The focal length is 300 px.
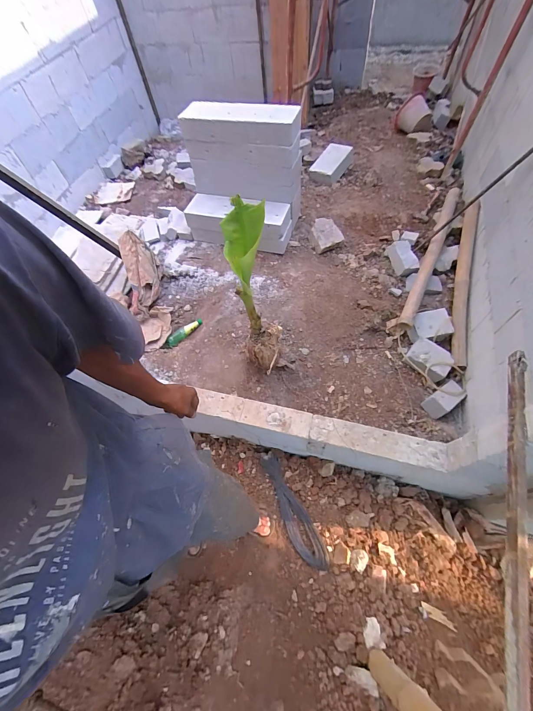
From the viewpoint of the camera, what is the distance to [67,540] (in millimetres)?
302

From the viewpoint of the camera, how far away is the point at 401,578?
1.005m

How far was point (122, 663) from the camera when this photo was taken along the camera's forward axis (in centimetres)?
72.8

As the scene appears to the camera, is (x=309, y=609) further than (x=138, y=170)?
No

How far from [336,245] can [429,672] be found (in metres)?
1.784

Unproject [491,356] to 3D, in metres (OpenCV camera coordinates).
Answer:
(0.962, 0.003, 1.303)

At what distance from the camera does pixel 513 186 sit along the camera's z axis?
1.397m

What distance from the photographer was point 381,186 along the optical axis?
1.977m

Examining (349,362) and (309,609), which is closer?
(309,609)

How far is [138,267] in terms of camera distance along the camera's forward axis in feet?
5.424

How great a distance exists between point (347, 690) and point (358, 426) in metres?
0.698

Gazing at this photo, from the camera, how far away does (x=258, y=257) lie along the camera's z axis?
172.9cm

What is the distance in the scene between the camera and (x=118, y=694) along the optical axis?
68.2 cm

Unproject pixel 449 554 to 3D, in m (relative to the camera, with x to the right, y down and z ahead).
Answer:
(0.609, 0.661, 1.012)

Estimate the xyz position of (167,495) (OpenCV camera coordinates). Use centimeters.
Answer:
(-14.8, 20.9, 45.6)

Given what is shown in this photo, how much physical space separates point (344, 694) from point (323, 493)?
515 millimetres

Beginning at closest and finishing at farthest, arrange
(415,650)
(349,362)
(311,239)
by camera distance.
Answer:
(415,650)
(349,362)
(311,239)

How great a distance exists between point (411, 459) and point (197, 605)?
0.789 m

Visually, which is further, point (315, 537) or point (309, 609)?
point (315, 537)

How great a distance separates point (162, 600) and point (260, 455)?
559 mm

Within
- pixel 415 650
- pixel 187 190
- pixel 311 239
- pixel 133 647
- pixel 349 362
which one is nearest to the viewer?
pixel 133 647

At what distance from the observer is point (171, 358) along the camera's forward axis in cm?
152.5

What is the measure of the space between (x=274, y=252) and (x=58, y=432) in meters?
1.627
